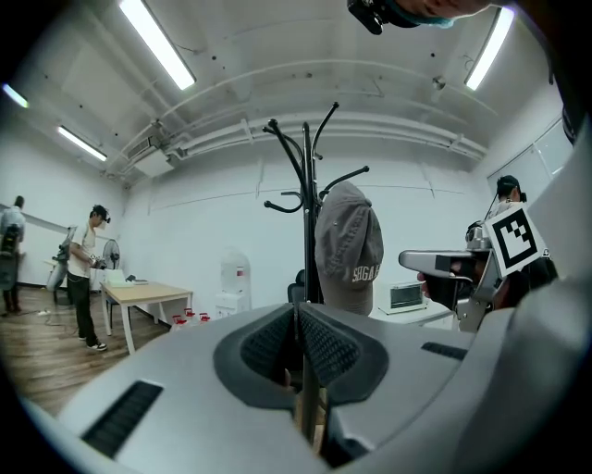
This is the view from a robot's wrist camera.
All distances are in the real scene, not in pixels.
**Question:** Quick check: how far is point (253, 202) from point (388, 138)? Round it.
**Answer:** ~2.30 m

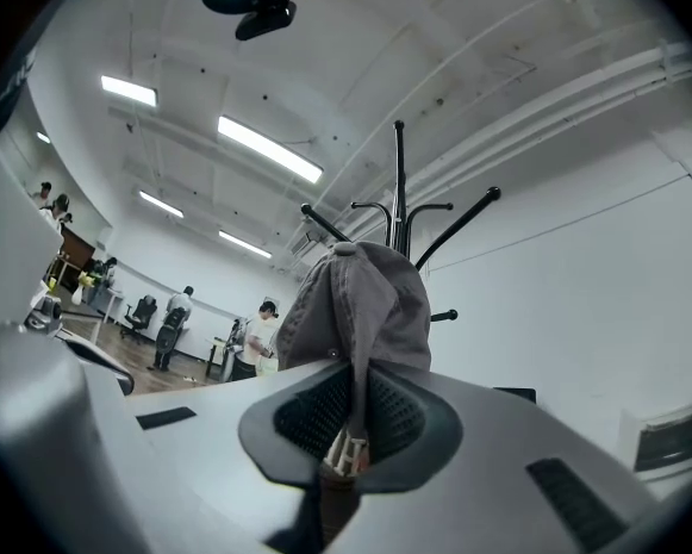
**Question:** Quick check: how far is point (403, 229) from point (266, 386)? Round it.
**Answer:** ~0.36 m

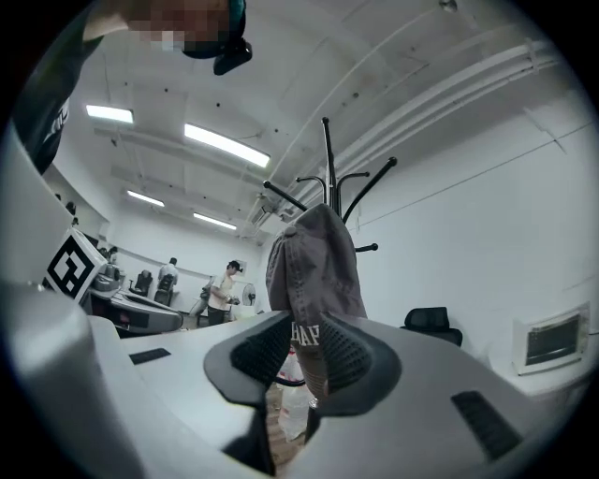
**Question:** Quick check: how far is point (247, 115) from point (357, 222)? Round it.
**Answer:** ~2.80 m

